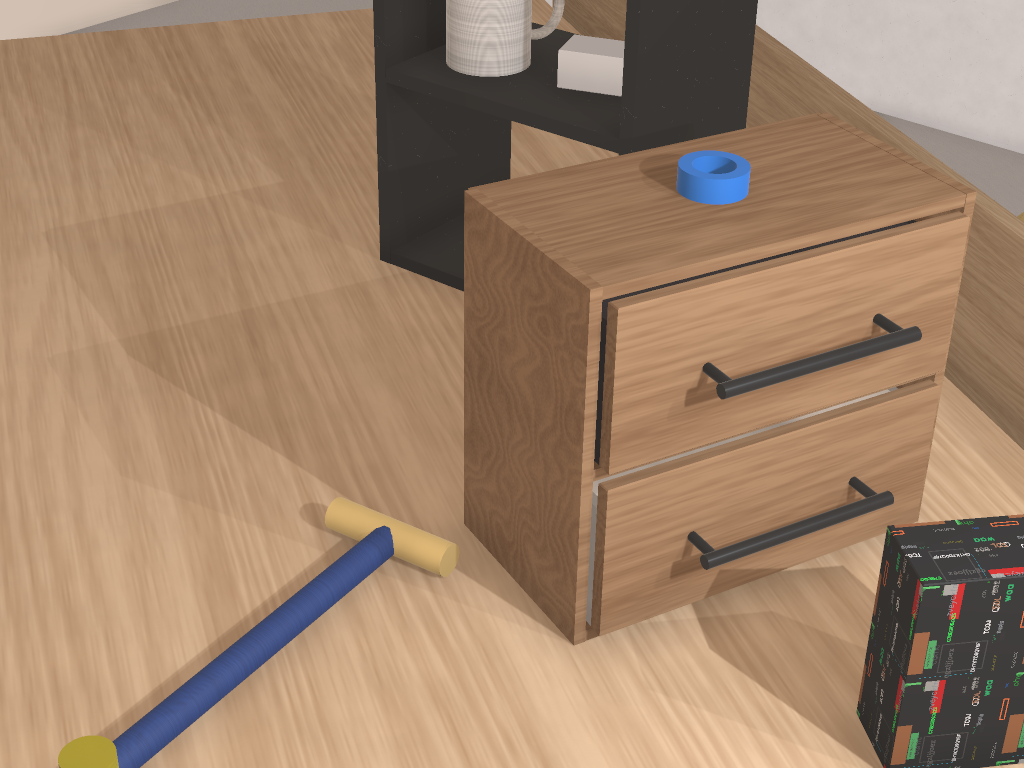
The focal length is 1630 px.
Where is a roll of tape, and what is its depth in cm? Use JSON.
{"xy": [713, 177], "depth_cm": 113.7}
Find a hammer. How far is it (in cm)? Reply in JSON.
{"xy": [288, 621], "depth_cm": 116.3}
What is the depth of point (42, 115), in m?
2.02
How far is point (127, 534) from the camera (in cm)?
128.6
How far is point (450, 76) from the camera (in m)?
1.57
